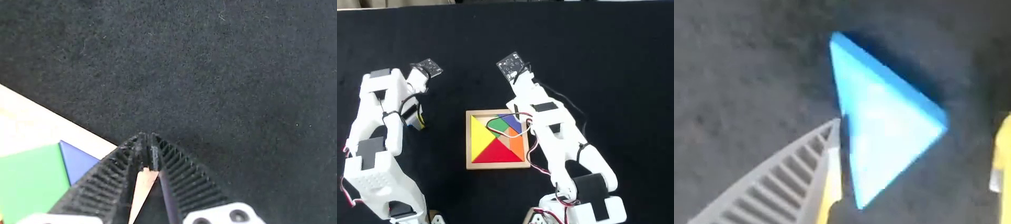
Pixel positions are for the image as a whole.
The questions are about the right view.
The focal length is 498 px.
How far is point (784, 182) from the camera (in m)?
0.10
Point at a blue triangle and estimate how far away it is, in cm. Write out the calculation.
Pixel: (885, 118)
Opposite edges: (847, 120), (937, 105)
Size in pixels = sqrt((937 - 847)**2 + (120 - 105)**2) = 91 px
Real size ~ 2.2 cm
Depth = focal length * real size / size in pixels = 498 * 2.2 / 91 = 12.0 cm
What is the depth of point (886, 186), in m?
0.13
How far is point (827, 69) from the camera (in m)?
0.12
